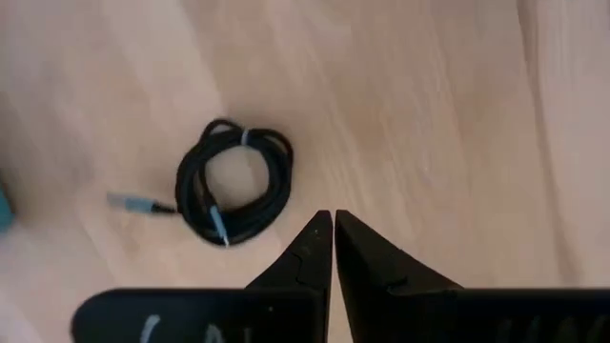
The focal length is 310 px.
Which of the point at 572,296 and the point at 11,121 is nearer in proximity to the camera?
the point at 572,296

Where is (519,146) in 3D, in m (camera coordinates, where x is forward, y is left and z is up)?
(0.194, -0.135, 0.018)

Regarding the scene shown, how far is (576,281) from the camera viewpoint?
0.21 meters

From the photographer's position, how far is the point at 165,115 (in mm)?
207

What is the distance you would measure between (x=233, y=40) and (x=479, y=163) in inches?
6.91

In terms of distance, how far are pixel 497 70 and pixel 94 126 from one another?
0.868ft

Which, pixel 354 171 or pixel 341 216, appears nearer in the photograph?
pixel 341 216

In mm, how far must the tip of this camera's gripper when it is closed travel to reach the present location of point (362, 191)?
104

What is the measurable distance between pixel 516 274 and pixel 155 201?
10.33 inches

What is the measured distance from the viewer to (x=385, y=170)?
20.4 centimetres

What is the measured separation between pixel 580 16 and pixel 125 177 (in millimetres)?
304

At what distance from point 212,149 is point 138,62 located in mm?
76

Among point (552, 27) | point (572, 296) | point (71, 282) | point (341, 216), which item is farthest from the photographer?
point (71, 282)

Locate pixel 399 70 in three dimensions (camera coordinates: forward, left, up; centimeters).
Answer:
(18.8, -5.6, 6.4)

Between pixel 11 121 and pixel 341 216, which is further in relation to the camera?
pixel 11 121

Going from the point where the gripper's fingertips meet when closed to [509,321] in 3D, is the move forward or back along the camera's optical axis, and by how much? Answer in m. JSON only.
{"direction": "back", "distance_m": 0.074}

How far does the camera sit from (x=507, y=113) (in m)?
0.19

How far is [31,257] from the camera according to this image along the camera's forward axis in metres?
0.24

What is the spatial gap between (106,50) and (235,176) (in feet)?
0.38

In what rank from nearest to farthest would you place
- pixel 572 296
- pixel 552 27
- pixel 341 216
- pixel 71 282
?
1. pixel 572 296
2. pixel 341 216
3. pixel 552 27
4. pixel 71 282

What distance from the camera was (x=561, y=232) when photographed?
0.21m

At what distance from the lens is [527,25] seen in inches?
6.95

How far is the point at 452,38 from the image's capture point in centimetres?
18.1

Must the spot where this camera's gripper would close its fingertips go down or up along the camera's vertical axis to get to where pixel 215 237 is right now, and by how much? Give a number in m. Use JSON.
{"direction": "down", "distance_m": 0.023}

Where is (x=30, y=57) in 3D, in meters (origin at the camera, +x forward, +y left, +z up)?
(0.204, 0.185, 0.078)

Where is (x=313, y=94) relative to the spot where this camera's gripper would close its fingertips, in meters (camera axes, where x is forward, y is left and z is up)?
(0.086, 0.007, 0.070)

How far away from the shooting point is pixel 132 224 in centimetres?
22.9
